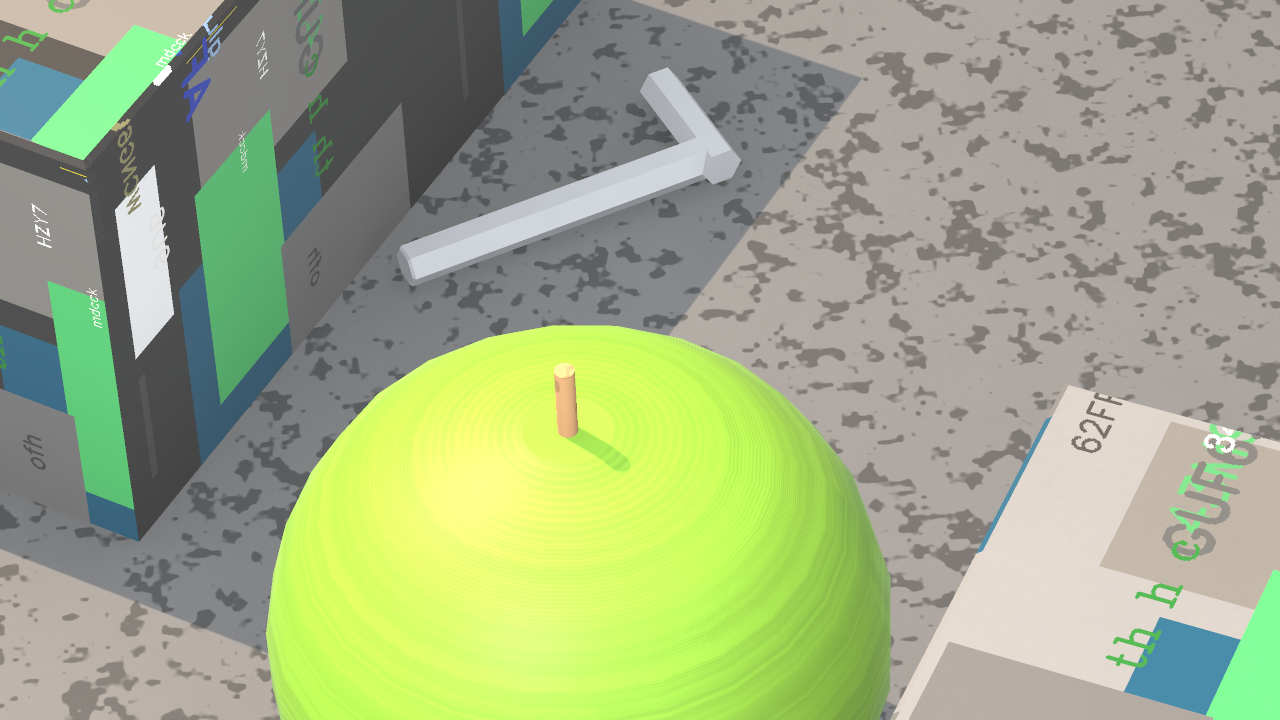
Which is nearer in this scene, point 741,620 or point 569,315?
point 741,620

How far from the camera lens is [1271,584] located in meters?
0.61

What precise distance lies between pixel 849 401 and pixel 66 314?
0.11m

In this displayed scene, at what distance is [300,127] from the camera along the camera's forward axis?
0.76 m

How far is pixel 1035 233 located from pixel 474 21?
0.282 feet

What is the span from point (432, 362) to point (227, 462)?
0.08 m

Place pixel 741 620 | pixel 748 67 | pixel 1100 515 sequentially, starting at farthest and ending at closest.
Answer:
1. pixel 748 67
2. pixel 741 620
3. pixel 1100 515

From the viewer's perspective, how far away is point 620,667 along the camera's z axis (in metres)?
0.65

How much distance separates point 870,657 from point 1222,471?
71 millimetres

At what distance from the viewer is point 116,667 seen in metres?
0.74

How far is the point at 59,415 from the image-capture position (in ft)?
2.44

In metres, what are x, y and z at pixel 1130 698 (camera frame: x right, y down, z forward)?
(0.053, 0.036, 0.598)

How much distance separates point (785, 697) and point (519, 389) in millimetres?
50

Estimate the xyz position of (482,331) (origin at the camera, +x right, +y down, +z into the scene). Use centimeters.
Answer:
(-2.2, -0.4, 78.1)

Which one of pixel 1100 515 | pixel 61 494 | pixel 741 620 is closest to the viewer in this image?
pixel 1100 515

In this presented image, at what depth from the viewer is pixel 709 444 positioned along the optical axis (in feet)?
2.19

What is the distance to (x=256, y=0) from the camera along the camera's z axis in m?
0.73

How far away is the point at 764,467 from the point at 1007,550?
61mm

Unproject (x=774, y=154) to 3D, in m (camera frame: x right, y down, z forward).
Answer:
(0.020, -0.030, 0.805)

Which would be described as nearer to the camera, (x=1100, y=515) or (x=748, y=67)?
(x=1100, y=515)

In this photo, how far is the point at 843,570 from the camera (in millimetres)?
672

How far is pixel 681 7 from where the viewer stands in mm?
829

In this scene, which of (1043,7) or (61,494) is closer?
(61,494)
